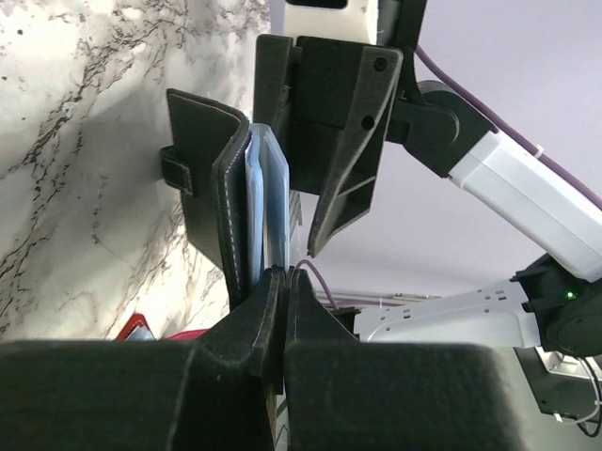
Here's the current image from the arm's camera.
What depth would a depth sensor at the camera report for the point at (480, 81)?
515 millimetres
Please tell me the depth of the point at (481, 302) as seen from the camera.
404 millimetres
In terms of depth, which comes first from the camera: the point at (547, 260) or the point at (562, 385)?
the point at (547, 260)
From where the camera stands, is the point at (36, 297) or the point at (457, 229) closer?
the point at (36, 297)
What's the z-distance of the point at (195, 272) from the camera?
315 millimetres
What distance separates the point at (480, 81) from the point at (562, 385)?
643 millimetres
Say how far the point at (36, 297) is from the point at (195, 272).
156 millimetres
